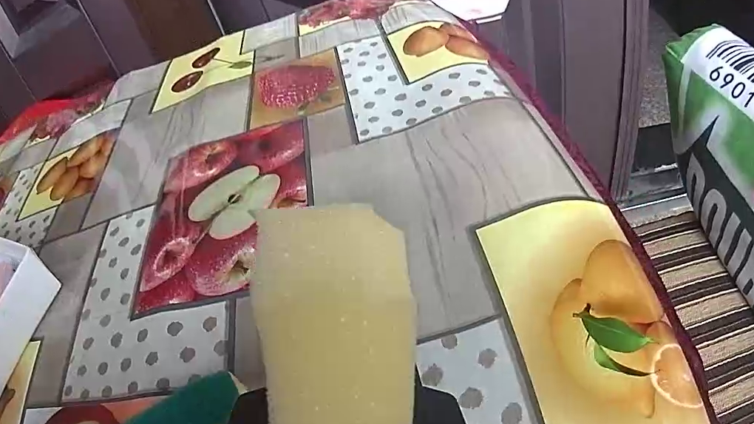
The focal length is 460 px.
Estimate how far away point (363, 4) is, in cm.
47.0
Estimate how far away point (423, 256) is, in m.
0.232
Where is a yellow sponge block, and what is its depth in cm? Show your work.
Location: (332, 291)
Opposite edges: (265, 366), (414, 357)
Size in the image = sqrt((414 - 265)^2 + (366 - 357)^2) = 149 px
Real size: about 2.5 cm
Depth = focal length * real size / size in the image = 460 * 2.5 / 149 = 7.7 cm
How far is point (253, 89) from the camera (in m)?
0.407
